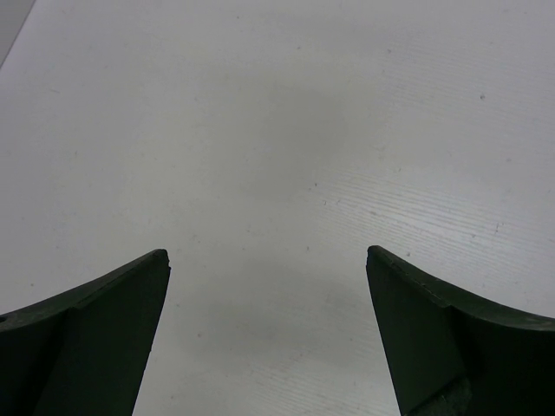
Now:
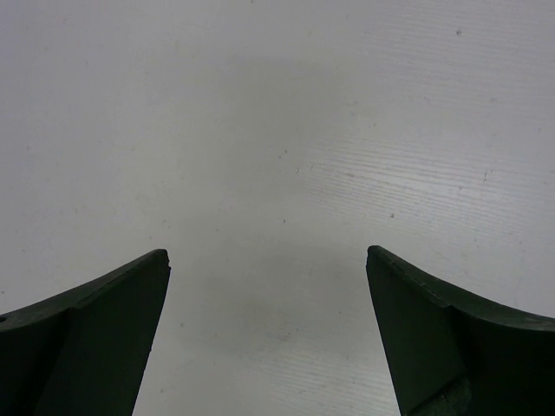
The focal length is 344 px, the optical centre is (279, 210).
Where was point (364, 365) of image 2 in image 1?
[369, 392]
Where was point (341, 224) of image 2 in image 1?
[360, 257]
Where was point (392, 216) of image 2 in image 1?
[408, 254]
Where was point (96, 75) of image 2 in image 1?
[147, 95]
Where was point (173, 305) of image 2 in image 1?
[193, 315]
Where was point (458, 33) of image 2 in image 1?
[481, 97]
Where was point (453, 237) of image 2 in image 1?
[463, 281]
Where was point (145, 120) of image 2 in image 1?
[188, 140]
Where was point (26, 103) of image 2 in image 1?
[79, 113]
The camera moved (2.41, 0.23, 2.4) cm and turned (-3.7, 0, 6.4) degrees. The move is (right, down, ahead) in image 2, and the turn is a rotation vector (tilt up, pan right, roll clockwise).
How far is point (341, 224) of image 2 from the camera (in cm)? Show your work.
Same point in image 1: (360, 257)
Lens distortion: small
Corrected for the turn = (360, 257) rotated by (3.7, 0, -6.4) degrees = (363, 225)
Disparity in x = 363 - 341 = 22 px
Pixels from centre = 363 - 279 = 84 px
Depth = (focal length * move right - pixels from centre * move ahead) / disparity = (344 * 2.41 - 84 * 2.4) / 22 = (829.04 - 201.6) / 22 = 627.44 / 22 = 28.5 cm
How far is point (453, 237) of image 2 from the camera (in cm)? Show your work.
Same point in image 1: (463, 281)
Lens distortion: small
Corrected for the turn = (463, 281) rotated by (3.7, 0, -6.4) degrees = (467, 238)
Disparity in x = 467 - 453 = 14 px
Pixels from centre = 467 - 279 = 188 px
Depth = (focal length * move right - pixels from centre * move ahead) / disparity = (344 * 2.41 - 188 * 2.4) / 14 = (829.04 - 451.2) / 14 = 377.84 / 14 = 27.0 cm
